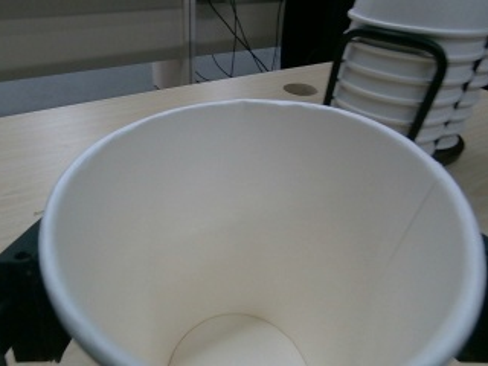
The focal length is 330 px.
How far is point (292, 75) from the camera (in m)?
0.528
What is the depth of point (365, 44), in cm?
21.7
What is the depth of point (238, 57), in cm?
178.4
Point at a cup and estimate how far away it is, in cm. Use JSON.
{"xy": [253, 229], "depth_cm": 14.0}
